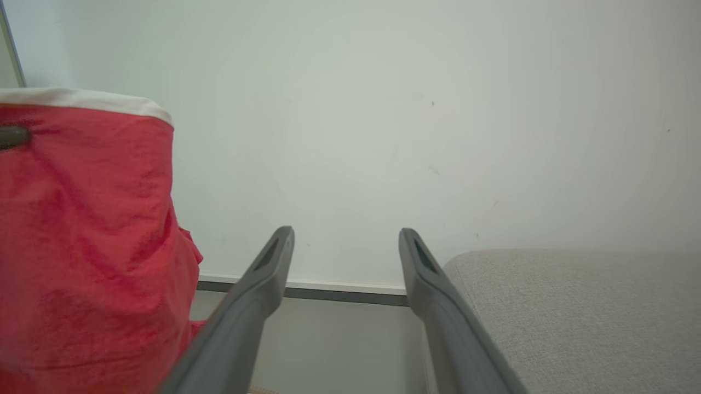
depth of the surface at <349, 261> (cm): 81
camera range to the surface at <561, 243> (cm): 70
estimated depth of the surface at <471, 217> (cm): 71
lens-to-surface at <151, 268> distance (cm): 18
